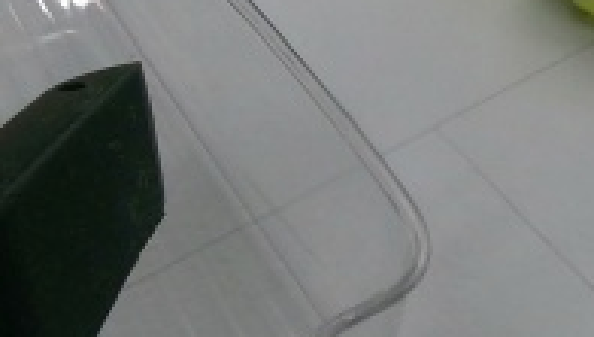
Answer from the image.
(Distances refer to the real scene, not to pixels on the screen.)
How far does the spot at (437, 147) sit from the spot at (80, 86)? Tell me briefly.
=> ~136 millimetres
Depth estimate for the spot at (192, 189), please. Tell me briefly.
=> Estimated at 198 millimetres.
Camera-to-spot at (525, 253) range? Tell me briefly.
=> Somewhere near 183 millimetres.
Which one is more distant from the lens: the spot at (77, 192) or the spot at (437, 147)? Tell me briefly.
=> I'd go with the spot at (437, 147).
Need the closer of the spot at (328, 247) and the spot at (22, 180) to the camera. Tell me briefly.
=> The closer one is the spot at (22, 180).
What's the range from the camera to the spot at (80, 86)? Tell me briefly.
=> That's 92 millimetres.
